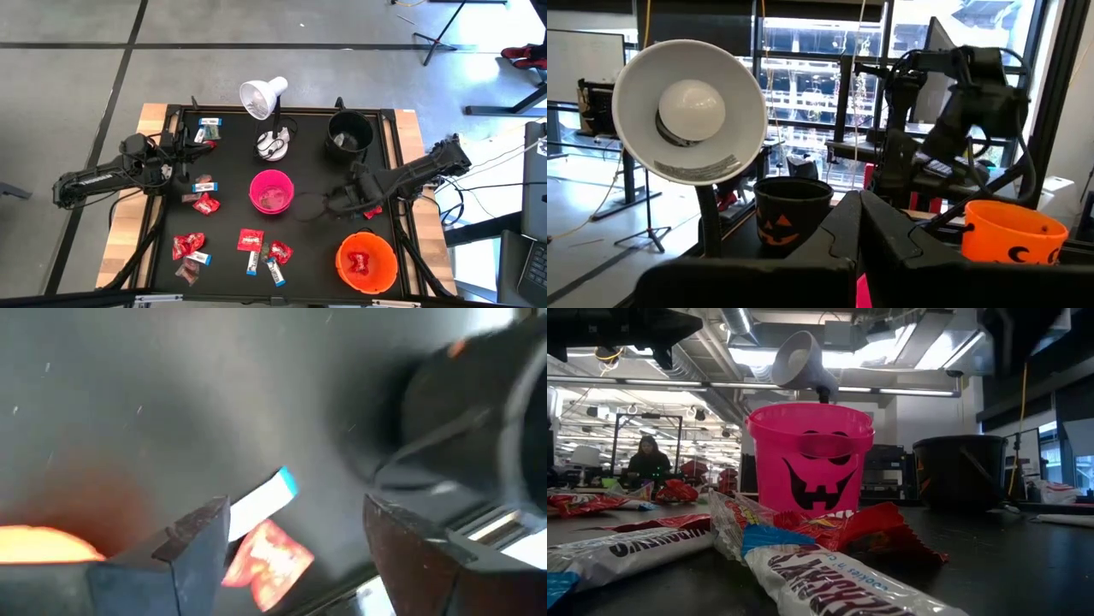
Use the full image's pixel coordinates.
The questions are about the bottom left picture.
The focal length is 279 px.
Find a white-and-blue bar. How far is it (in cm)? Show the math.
Pixel: (260, 500)
Opposite edges: (249, 492), (267, 517)
Apparent size = √((267 - 249)² + (517 - 492)²) = 31 px
Physical size ≈ 3.2 cm
Depth = focal length × physical size / apparent size = 279 × 3.2 / 31 = 28.8 cm
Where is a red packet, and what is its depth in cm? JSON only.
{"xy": [269, 556], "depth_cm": 29.7}
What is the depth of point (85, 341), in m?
0.213
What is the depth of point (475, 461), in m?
0.218
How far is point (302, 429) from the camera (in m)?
0.281
